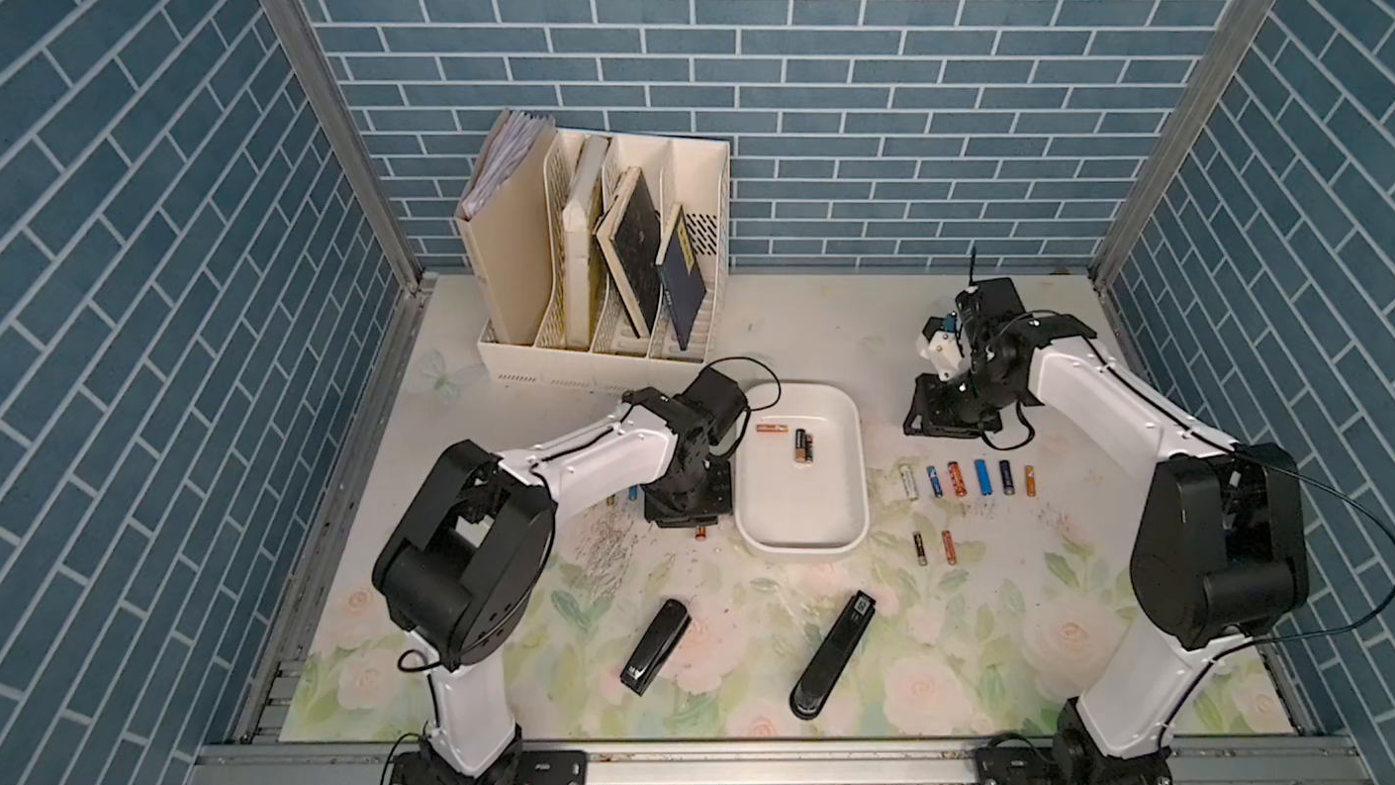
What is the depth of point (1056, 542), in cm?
94.3
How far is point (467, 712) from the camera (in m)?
0.576
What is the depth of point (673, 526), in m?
0.836
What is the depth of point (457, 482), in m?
0.503
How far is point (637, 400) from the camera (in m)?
0.687
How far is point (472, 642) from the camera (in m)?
0.482
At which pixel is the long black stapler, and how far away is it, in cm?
(809, 696), 76.8 cm
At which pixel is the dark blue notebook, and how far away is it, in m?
(680, 266), 1.088 m
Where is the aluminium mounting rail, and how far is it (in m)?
(672, 772), 0.969 m
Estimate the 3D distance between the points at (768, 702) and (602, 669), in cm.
19.2
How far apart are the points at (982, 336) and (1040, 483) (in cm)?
32.8
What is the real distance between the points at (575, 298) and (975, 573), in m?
0.642
